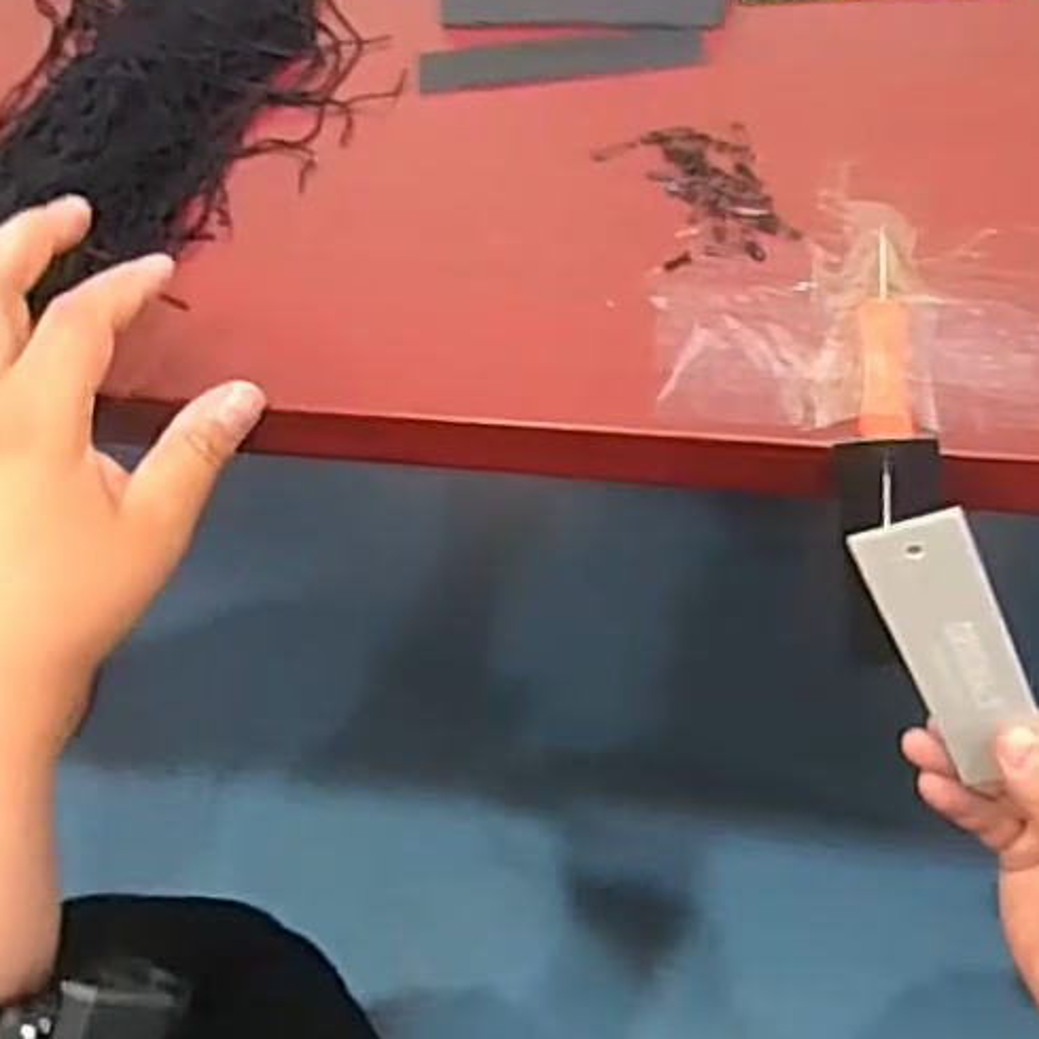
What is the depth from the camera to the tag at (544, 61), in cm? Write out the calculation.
Edge pixels: (418, 71), (705, 42)
True span across the view ≈ 13.0 cm
Span in the image = sqrt((705 - 418)^2 + (71 - 42)^2) = 288 px
Focal length ≈ 1180 px
Distance = focal length * true span / span in the image = 1180 * 13.0 / 288 = 53.3 cm
